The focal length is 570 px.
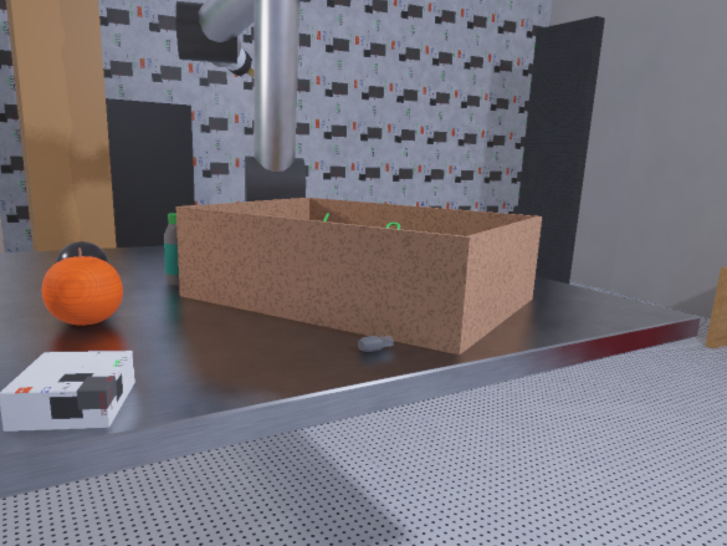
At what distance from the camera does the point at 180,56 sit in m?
1.168

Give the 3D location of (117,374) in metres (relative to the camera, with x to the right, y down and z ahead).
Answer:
(-0.183, 0.076, 0.417)

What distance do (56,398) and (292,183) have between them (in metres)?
0.789

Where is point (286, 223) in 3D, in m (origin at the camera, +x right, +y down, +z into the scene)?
(-0.089, -0.057, 0.660)

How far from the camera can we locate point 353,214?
0.955m

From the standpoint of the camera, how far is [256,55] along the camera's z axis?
1.053 metres

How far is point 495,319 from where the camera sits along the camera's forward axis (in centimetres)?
67.3

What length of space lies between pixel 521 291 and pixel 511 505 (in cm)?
82.1

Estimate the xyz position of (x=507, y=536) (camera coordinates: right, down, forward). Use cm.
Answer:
(32.4, 59.2, 124.4)

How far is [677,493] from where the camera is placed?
4.747 feet

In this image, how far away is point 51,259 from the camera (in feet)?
3.235

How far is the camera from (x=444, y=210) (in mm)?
874

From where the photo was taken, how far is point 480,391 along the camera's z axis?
81.14 inches

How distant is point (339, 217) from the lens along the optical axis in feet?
3.180

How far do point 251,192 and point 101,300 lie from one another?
1.790 feet

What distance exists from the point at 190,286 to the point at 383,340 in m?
0.309

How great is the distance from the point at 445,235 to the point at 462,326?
0.305 feet

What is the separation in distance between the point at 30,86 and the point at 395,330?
5.519 ft
